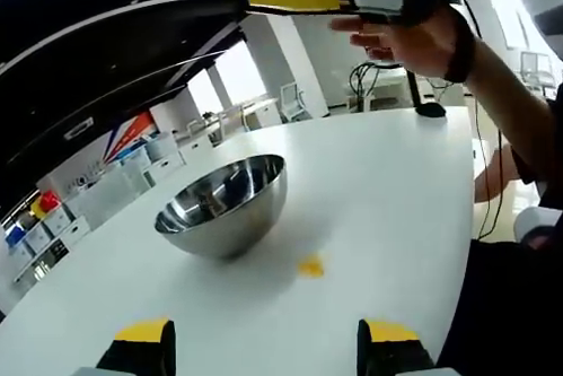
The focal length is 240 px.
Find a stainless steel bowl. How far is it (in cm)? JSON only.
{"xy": [219, 203], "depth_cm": 38.2}
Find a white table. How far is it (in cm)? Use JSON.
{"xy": [396, 192], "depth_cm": 30.9}
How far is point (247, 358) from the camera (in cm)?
18.5
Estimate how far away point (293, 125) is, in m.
0.997
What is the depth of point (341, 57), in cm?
383.9
